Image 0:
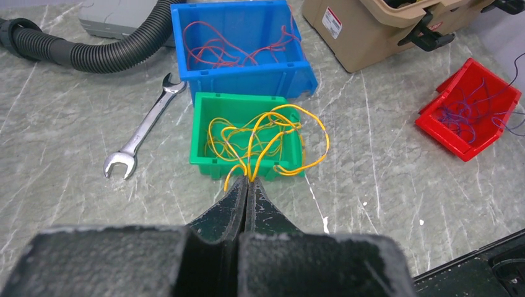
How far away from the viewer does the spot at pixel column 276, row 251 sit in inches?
The depth is 1.3 in.
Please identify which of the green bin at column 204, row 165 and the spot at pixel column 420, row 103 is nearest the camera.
Going with the green bin at column 204, row 165.
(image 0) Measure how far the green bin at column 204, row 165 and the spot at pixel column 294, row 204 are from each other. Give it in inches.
approx 6.4 in
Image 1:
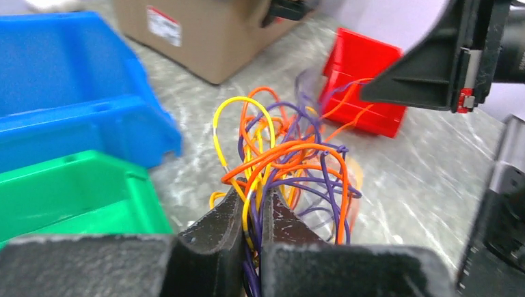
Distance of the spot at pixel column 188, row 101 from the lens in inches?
16.7 in.
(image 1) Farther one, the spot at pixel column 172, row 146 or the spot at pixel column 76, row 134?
The spot at pixel column 172, row 146 is the farther one.
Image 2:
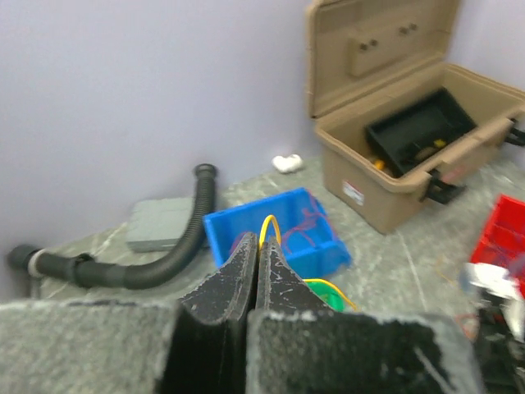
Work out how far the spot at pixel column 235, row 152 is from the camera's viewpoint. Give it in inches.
About 33.2 in.
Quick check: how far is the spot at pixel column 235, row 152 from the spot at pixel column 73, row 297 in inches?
Estimated: 17.8 in.
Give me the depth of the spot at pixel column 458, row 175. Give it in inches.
I'd estimate 30.6 in.
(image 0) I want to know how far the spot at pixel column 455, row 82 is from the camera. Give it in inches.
The depth is 19.9 in.
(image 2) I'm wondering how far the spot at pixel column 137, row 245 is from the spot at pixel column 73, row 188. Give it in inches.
Just about 6.8 in.
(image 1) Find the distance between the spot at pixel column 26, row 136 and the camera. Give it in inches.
The spot at pixel column 26, row 136 sits about 8.5 in away.
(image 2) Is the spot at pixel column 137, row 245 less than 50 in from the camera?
Yes.
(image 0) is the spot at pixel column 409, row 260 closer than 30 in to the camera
Yes.
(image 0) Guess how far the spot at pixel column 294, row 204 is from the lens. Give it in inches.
Looks like 17.7 in.
